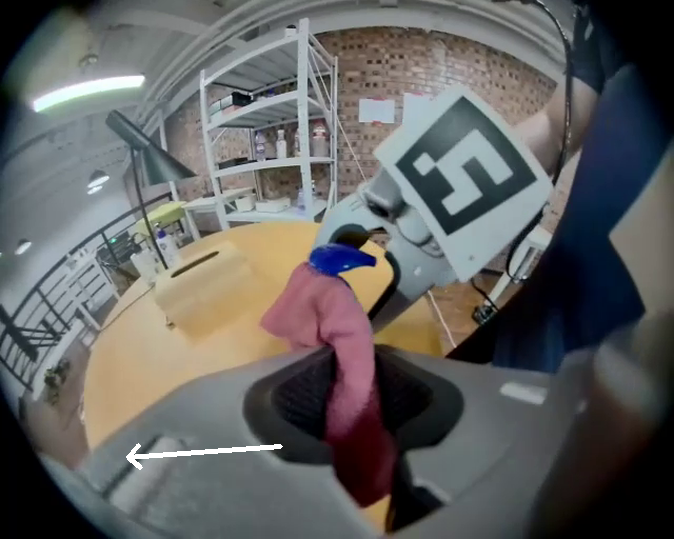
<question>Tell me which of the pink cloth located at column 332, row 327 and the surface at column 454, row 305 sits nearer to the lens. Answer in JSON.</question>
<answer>{"result": "pink cloth located at column 332, row 327"}</answer>
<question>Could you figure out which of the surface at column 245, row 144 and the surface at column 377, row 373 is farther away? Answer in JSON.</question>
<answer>{"result": "surface at column 245, row 144"}</answer>
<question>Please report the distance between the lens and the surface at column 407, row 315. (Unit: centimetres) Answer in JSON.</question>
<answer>{"result_cm": 29.9}</answer>
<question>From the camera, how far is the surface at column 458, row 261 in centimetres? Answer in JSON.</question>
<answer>{"result_cm": 6.7}</answer>
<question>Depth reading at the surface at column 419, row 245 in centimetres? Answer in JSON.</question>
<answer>{"result_cm": 9.6}</answer>
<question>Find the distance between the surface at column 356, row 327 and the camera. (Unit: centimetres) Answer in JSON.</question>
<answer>{"result_cm": 9.2}</answer>
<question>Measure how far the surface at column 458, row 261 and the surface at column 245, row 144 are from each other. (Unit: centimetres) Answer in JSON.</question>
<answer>{"result_cm": 214.7}</answer>
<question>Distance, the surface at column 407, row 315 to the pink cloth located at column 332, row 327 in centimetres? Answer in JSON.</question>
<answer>{"result_cm": 25.2}</answer>
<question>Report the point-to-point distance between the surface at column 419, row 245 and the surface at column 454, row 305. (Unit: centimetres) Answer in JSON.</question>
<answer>{"result_cm": 151.4}</answer>
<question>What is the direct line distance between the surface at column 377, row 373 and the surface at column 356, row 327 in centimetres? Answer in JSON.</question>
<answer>{"result_cm": 3.6}</answer>
